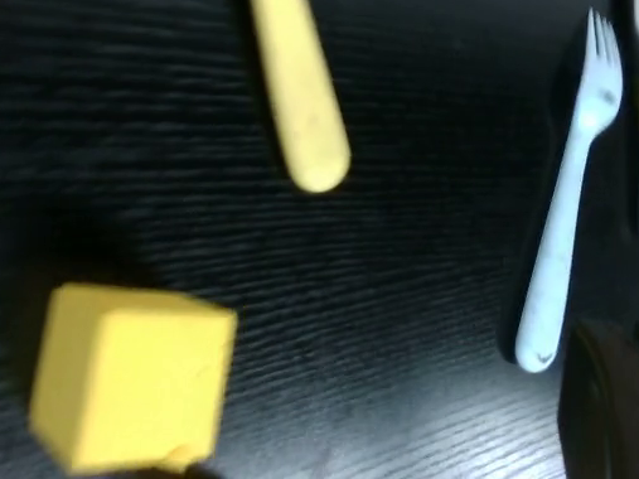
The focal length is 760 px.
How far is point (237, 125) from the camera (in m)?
0.246
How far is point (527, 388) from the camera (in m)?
0.334
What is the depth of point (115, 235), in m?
0.222
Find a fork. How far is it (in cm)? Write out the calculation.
Pixel: (599, 100)
Edge pixels: (534, 371), (611, 27)
Apparent size = √((611 − 534)² + (371 − 27)²) = 353 px
True size ≈ 17.1 cm
Distance from the camera = focal length × true size / apparent size = 760 × 17.1 / 353 = 36.8 cm
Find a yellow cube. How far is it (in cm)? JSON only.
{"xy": [134, 364], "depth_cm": 18.2}
